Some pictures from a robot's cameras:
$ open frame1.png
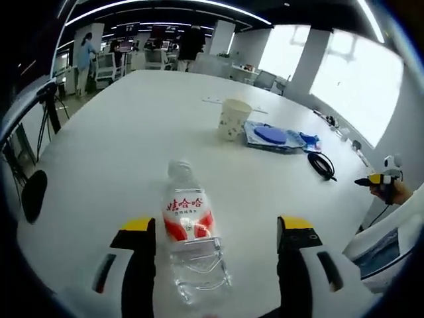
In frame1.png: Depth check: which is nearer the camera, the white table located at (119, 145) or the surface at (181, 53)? white table located at (119, 145)
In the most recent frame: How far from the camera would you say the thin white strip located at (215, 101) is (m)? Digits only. 0.503
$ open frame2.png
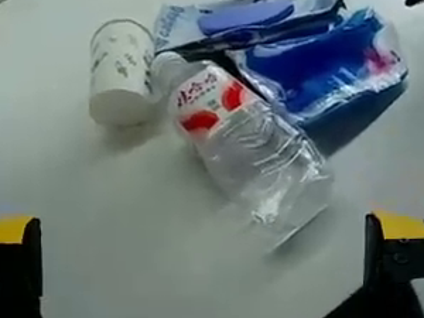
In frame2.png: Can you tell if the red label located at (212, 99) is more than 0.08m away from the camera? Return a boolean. True
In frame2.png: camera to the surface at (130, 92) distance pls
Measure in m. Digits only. 0.227
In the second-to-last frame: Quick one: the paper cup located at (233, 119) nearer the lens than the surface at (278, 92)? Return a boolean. True
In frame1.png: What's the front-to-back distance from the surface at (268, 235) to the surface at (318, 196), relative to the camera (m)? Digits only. 0.085
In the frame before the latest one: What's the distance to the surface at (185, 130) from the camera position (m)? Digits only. 0.307
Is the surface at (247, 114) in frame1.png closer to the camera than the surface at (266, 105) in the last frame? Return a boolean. False
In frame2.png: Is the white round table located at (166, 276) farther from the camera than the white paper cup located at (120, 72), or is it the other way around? white paper cup
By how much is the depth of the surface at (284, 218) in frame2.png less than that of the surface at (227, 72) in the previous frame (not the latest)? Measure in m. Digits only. 1.316
